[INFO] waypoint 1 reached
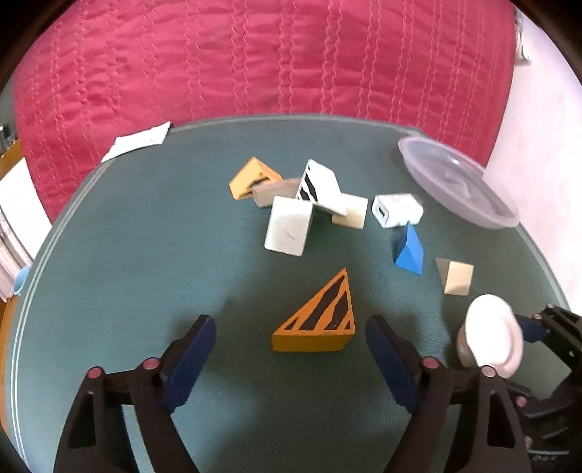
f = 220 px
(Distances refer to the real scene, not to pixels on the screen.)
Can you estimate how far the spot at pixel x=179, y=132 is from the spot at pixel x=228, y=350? 42.7cm
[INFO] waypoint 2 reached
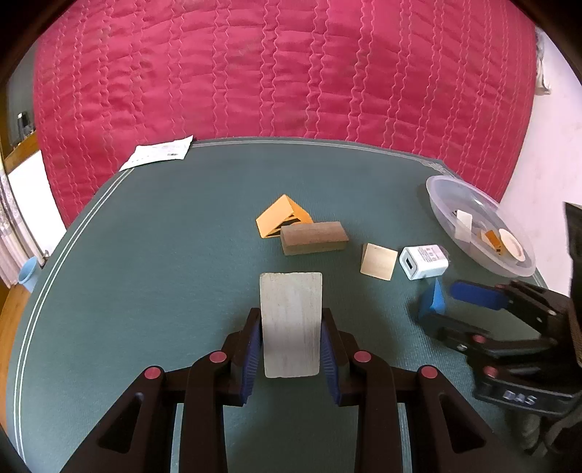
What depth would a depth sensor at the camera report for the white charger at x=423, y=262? 17.7cm
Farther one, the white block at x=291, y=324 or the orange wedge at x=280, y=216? The orange wedge
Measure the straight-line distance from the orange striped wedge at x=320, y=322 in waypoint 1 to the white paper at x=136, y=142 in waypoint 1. 47.2cm
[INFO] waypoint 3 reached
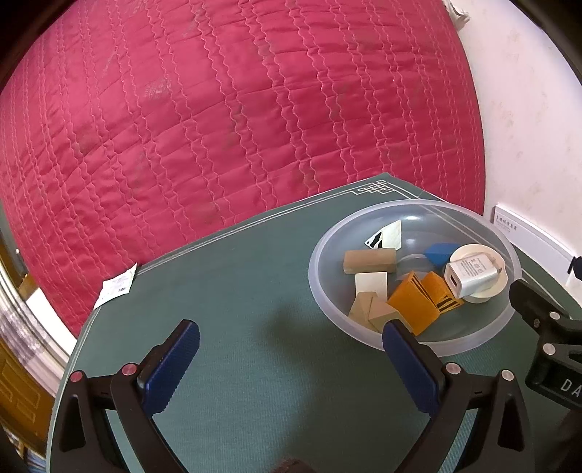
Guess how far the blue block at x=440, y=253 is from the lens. 19.2cm
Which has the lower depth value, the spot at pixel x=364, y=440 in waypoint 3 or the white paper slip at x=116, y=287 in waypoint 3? The spot at pixel x=364, y=440 in waypoint 3
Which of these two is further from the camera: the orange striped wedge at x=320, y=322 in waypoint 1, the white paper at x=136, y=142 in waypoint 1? The white paper
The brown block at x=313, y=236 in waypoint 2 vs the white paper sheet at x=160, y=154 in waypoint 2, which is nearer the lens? The brown block
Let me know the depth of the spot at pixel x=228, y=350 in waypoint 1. 12.3cm
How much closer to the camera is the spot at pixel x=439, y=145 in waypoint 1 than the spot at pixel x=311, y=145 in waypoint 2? 9.9cm
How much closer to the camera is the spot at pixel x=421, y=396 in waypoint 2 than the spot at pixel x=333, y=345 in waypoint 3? 12.8cm
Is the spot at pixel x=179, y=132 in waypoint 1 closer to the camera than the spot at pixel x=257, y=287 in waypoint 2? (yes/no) No
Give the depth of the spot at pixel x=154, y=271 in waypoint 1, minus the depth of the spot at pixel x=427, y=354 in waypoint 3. 8.5cm
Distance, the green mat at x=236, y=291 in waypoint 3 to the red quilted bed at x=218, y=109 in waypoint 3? 35.4cm
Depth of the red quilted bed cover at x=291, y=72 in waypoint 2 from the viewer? 34.8cm
